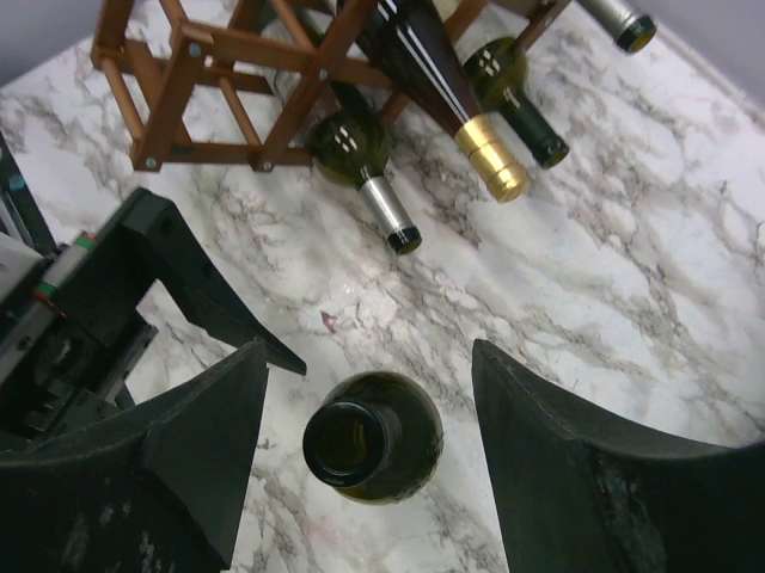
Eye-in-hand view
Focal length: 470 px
If this photo were mirrored left-to-right, would the wine bottle @ (343, 136) then appear to the left of the black cap @ (638, 35)? No
If the black cap @ (638, 35) and the wine bottle @ (343, 136) were swept rightward together in the camera's view, which of the wine bottle @ (343, 136) or the black cap @ (638, 35) would be at the back, liable to be bumped from behind? The wine bottle
Would a small pan to the left move the wine rack @ (165, 80) closer to the edge of the picture? No
